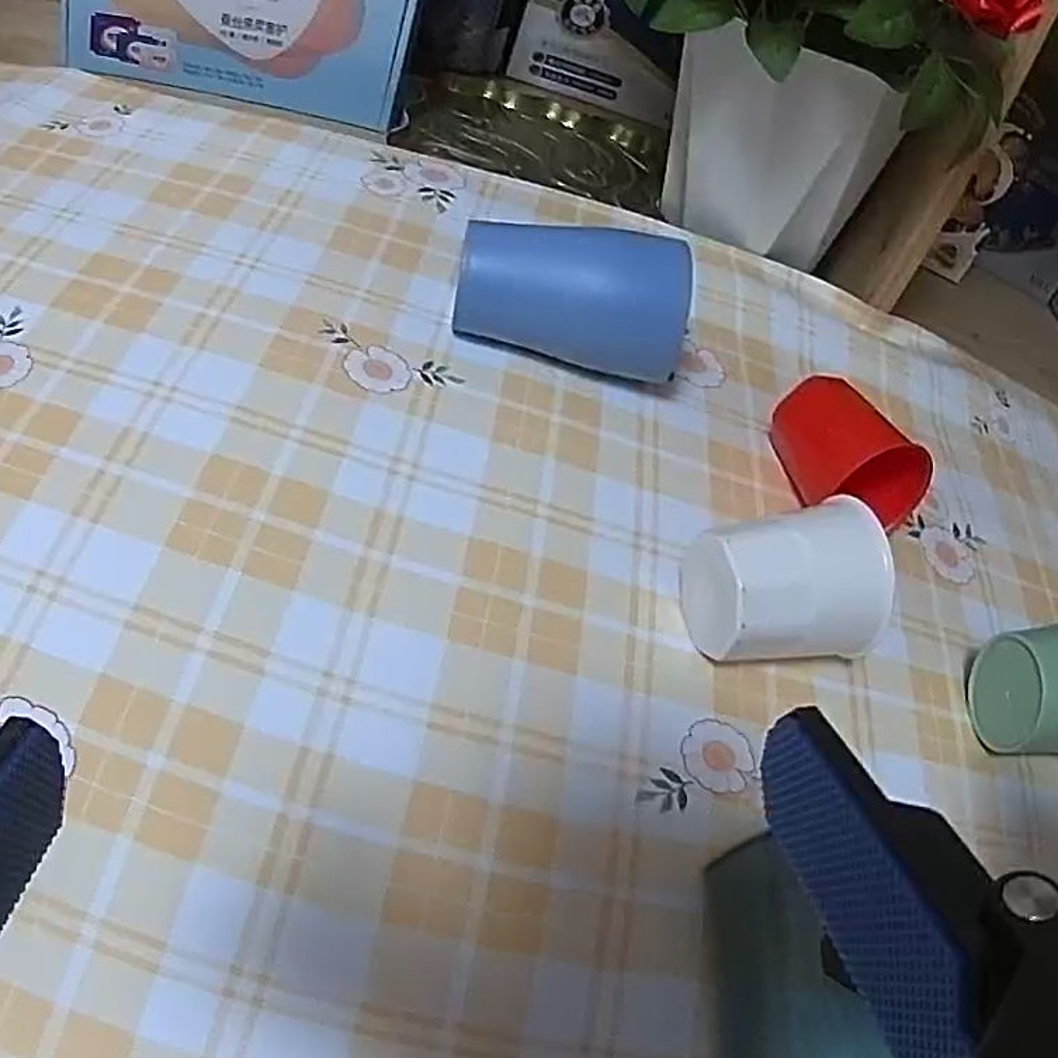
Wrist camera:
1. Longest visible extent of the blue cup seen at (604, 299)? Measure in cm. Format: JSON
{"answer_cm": 10.5}
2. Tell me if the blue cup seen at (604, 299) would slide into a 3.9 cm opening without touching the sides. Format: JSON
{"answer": false}
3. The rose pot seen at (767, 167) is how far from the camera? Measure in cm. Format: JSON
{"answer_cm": 48.3}
